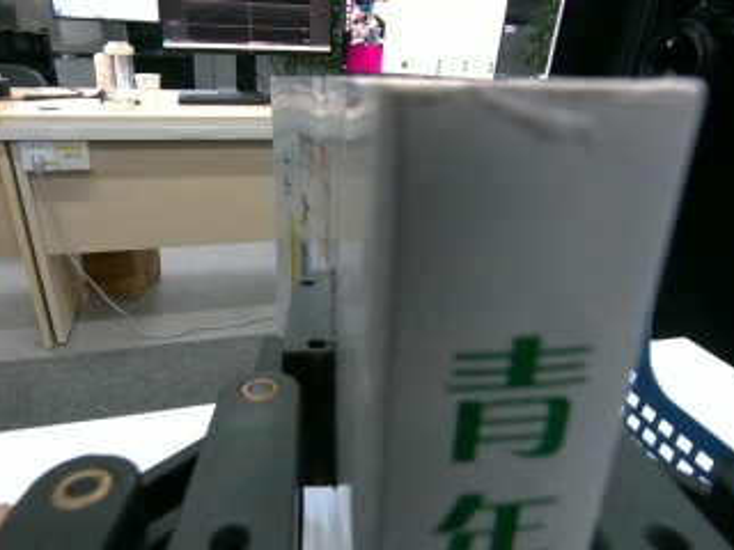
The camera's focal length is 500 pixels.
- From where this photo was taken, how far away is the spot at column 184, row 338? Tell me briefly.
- Maybe 5.6 ft.
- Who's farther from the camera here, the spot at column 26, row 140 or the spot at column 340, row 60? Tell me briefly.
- That's the spot at column 340, row 60.
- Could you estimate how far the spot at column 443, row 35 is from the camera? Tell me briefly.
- 6.2 ft from the camera.
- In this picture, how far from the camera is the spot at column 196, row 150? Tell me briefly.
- I'd say 4.8 ft.
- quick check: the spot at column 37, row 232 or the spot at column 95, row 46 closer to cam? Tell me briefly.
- the spot at column 37, row 232
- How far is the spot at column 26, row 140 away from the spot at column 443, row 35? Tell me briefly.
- The distance is about 4.8 ft.
